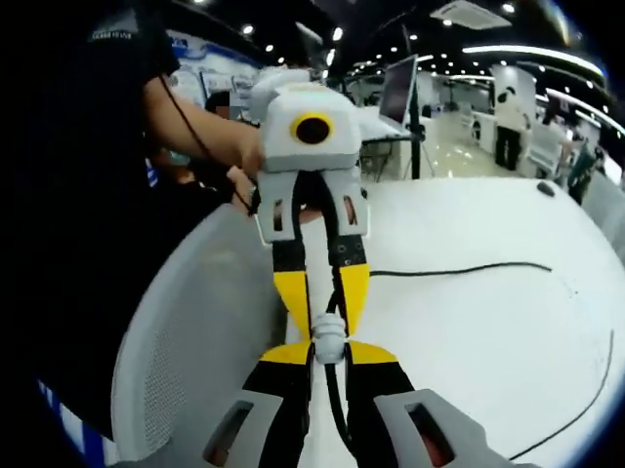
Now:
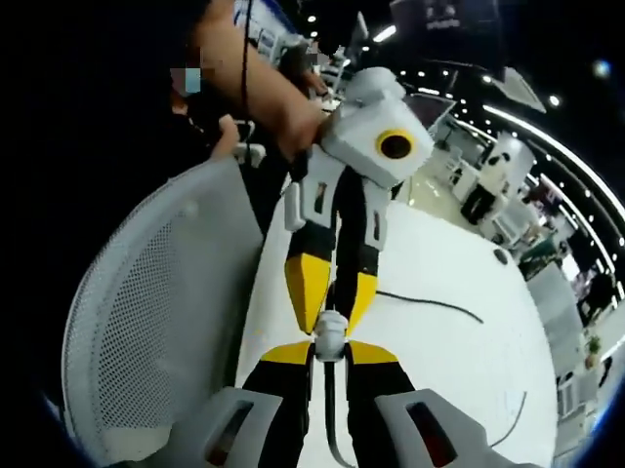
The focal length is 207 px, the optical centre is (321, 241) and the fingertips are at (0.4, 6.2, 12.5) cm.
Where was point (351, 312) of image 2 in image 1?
[346, 311]
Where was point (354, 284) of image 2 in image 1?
[340, 281]
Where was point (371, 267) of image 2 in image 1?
[354, 257]
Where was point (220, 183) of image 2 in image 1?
[226, 230]
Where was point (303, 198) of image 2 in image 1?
[261, 224]
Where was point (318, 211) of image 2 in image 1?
[279, 228]
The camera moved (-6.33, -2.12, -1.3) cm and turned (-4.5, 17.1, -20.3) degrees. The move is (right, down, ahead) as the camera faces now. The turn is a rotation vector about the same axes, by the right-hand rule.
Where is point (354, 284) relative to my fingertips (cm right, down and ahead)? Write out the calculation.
Match in image 1: (340, 281)
Lens distortion: small
Without the rotation = (340, 281) rotated by (4.5, -17.1, 20.3) degrees = (266, 259)
Parallax in x = 266 − 354 = -88 px
Pixels from centre = 266 − 321 = -55 px
Depth = (focal length × move right − pixels from centre × move ahead) ÷ parallax = (207 × (-6.33) − (-55) × (-1.3)) ÷ (-88) = (-1310.31 − 71.5) ÷ (-88) = -1381.81 ÷ (-88) = 15.7 cm
Right of the camera = (x − centre x) × depth ÷ focal length = (354 − 321) × 15.7 ÷ 207 = 2.5 cm
Down from the camera = (y − centre y) × depth ÷ focal length = (284 − 241) × 15.7 ÷ 207 = 3.3 cm
From the fingertips = (right, down, depth) − fingertips = (2.5, 3.3, 15.7) − (0.4, 6.2, 12.5) = (2.1, -2.9, 3.2) cm
Between the fingers? no
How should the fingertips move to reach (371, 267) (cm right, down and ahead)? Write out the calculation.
Match in image 1: (354, 257)
Lens distortion: small
Without the rotation = (354, 257) rotated by (4.5, -17.1, 20.3) degrees = (288, 240)
Parallax in x = 288 − 371 = -83 px
Pixels from centre = 288 − 321 = -33 px
Depth = (focal length × move right − pixels from centre × move ahead) ÷ parallax = (207 × (-6.33) − (-33) × (-1.3)) ÷ (-83) = (-1310.31 − 42.9) ÷ (-83) = -1353.21 ÷ (-83) = 16.3 cm
Right of the camera ≈ 4.1 cm
Down from the camera ≈ 2.1 cm
From the fingertips = (right, down, depth) − fingertips = (4.1, 2.1, 16.3) − (0.4, 6.2, 12.5) = (3.7, -4.1, 3.8) cm
Between the fingers? no
